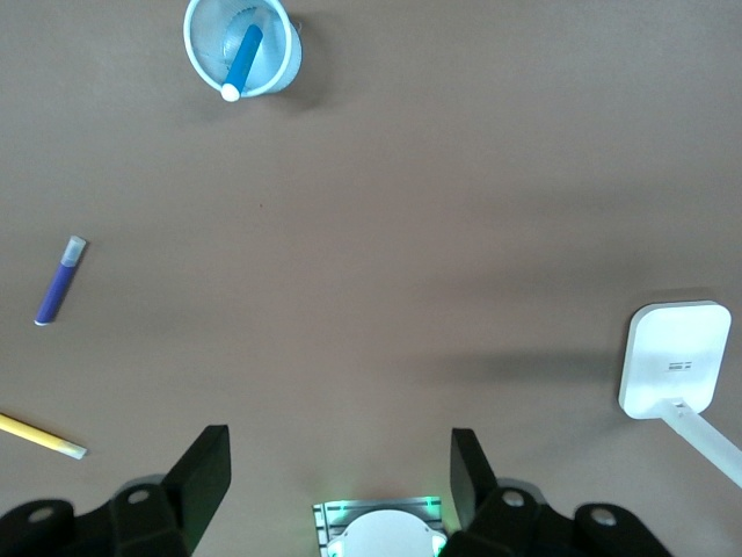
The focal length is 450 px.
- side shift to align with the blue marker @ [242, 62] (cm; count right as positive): -10.3
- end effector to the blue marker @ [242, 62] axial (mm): 262
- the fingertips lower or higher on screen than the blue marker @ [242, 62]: lower
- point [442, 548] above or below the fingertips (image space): below
